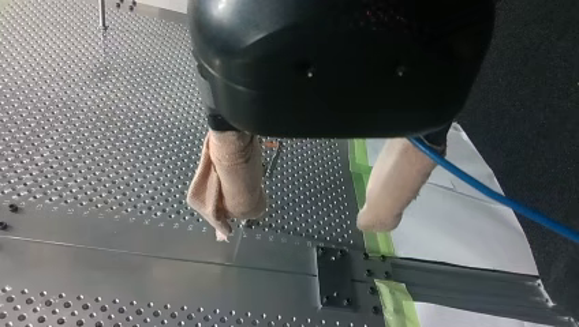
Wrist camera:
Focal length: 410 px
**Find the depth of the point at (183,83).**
84.1 centimeters

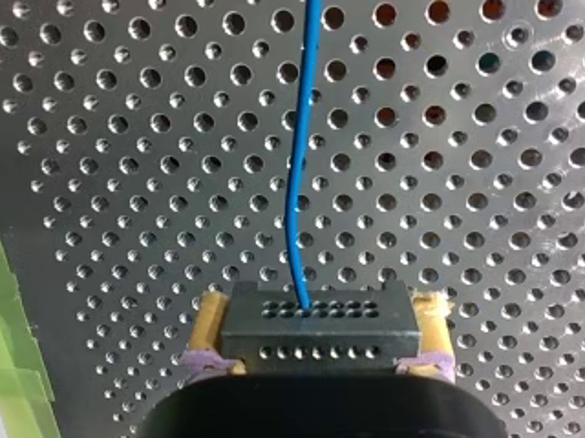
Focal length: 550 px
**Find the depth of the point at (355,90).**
22.9 centimeters

